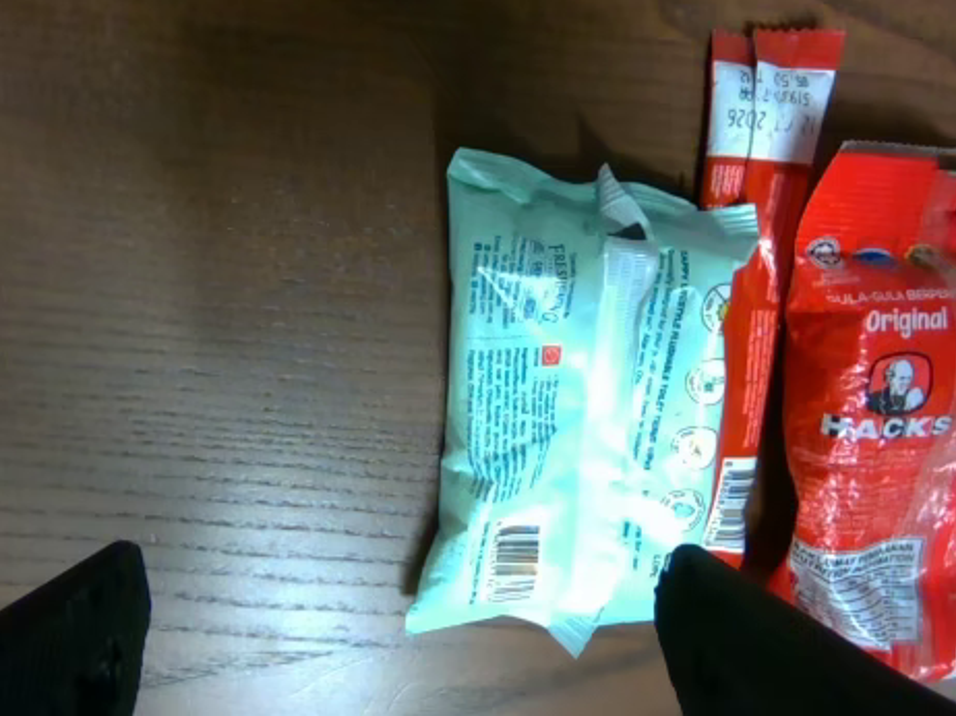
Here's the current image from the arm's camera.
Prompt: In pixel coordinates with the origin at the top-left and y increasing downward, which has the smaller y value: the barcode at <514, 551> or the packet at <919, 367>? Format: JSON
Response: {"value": "the packet"}

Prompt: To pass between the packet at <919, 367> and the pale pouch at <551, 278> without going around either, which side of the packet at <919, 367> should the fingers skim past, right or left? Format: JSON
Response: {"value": "left"}

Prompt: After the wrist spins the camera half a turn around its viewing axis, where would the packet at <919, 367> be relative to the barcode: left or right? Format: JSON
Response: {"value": "left"}

